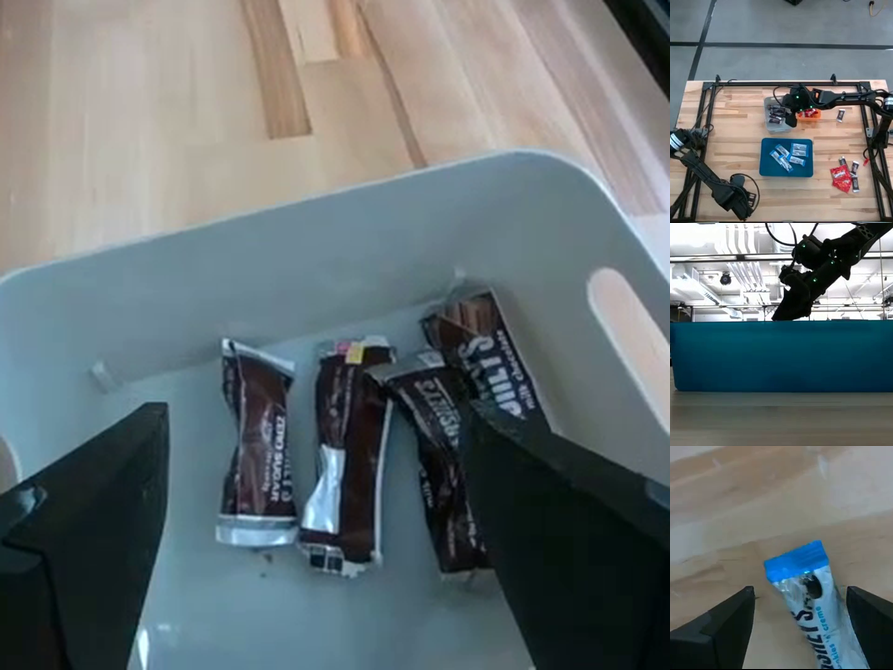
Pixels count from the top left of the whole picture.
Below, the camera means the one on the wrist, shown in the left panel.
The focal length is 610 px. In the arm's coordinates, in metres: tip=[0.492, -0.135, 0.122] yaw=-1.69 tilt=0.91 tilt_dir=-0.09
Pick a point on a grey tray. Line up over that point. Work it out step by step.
Grey tray: at (648, 373)
Going straight down, the gripper lands at: (315, 556)
Gap right in the image: about 0.103 m
Gap up in the image: about 0.046 m
Image right, in the arm's axes = (cos(yaw), sin(yaw)) = (cos(-1.69), sin(-1.69)) = (-0.119, -0.993)
Image up, in the arm's axes = (-sin(yaw), cos(yaw)) = (0.993, -0.119)
Move = gap right * image right + gap up * image up = 0.103 * (-0.119, -0.993) + 0.046 * (0.993, -0.119) = (0.033, -0.108) m
New position = tip + move = (0.492, -0.135) + (0.033, -0.108) = (0.525, -0.243) m
Length of the move = sqrt(0.033^2 + (-0.108)^2) = 0.113 m
Lined up already (within 0.02 m)? 0.113 >= 0.02, so no
